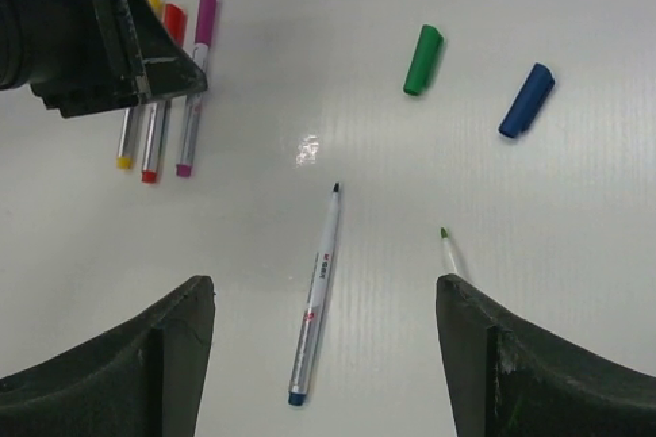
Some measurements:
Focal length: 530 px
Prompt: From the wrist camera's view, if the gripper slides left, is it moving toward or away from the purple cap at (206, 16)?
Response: toward

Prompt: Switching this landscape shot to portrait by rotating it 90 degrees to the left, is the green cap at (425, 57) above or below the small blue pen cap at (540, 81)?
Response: below

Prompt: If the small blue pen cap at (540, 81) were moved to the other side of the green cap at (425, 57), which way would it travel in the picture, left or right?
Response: left

